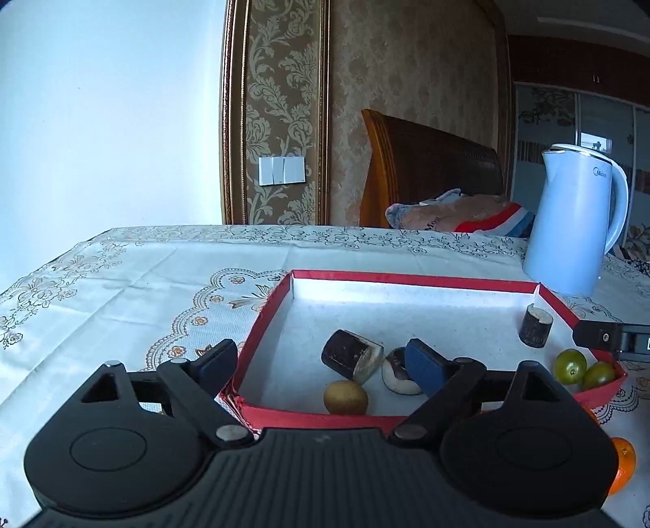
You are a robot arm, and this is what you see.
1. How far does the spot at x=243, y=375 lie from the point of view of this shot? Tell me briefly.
Somewhere near 0.194 m.
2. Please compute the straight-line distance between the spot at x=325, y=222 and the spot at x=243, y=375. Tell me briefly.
My estimate is 0.989 m.
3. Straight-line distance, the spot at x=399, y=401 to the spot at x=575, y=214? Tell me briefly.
About 0.399 m.
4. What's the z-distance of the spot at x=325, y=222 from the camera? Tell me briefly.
Looks like 1.149 m.
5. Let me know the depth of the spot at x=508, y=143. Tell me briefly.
It's 2.563 m away.
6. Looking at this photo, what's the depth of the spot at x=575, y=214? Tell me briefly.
The depth is 0.338 m.
